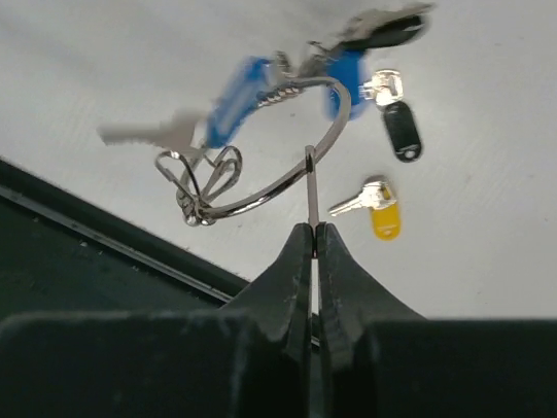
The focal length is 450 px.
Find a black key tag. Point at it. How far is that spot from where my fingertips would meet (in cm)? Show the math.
Where the fingertips would meet: at (315, 228), depth: about 14.9 cm
Black key tag: at (398, 116), depth: about 32.7 cm
Forward = object depth - fingertip depth = 32.7 - 14.9 = 17.8 cm
Right of the fingertips: about 6.0 cm
Down from the fingertips: about -6.0 cm
Distance = sqrt(forward^2 + right^2 + down^2) = sqrt(17.8^2 + 6.0^2 + (-6.0)^2) = 19.7 cm
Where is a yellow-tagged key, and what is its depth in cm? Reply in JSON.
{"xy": [383, 216], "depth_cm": 35.5}
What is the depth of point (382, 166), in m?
0.342
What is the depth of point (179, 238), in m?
0.355
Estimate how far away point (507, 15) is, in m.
0.307
